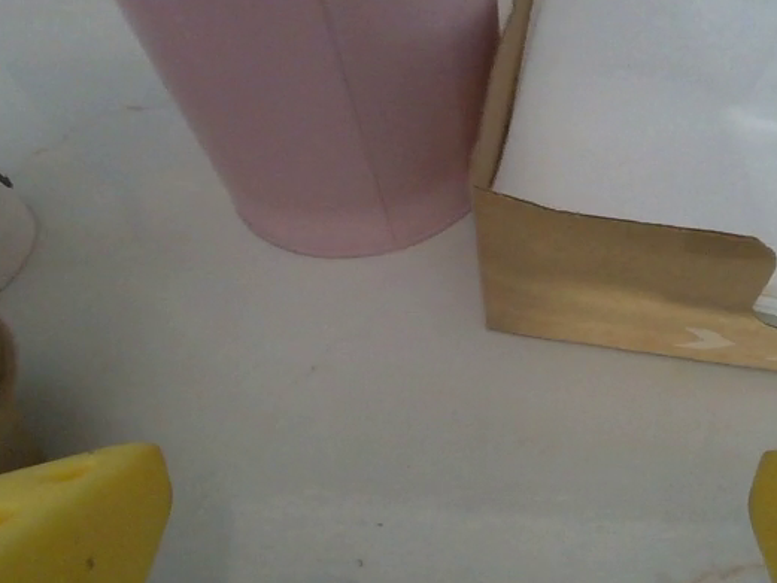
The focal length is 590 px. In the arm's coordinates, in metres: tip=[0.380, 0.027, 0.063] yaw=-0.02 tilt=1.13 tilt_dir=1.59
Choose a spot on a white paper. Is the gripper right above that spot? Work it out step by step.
White paper: pixel (728, 73)
Where the gripper would land: (480, 549)
Gap right in the image: about 0.073 m
Gap up in the image: about 0.107 m
Image right, in the arm's axes = (cos(yaw), sin(yaw)) = (cos(-0.02), sin(-0.02)) = (1.000, -0.020)
Image up, in the arm's axes = (-sin(yaw), cos(yaw)) = (0.020, 1.000)
Move = gap right * image right + gap up * image up = 0.073 * (1.000, -0.020) + 0.107 * (0.020, 1.000) = (0.075, 0.106) m
Target = tip + move = (0.380, 0.027) + (0.075, 0.106) = (0.455, 0.133) m
Distance to move = sqrt(0.075^2 + 0.106^2) = 0.130 m
Lined up (within 0.02 m)? 0.130 >= 0.02, so no
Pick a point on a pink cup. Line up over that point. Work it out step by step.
Pink cup: pixel (321, 42)
Where the gripper would land: (480, 549)
Gap right in the image: about -0.029 m
Gap up in the image: about 0.089 m
Image right, in the arm's axes = (cos(yaw), sin(yaw)) = (cos(-0.02), sin(-0.02)) = (1.000, -0.020)
Image up, in the arm's axes = (-sin(yaw), cos(yaw)) = (0.020, 1.000)
Move = gap right * image right + gap up * image up = -0.029 * (1.000, -0.020) + 0.089 * (0.020, 1.000) = (-0.027, 0.090) m
Target = tip + move = (0.380, 0.027) + (-0.027, 0.090) = (0.353, 0.117) m
Distance to move = sqrt((-0.027)^2 + 0.090^2) = 0.094 m
Lined up before the move (within 0.02 m)? 0.094 >= 0.02, so no
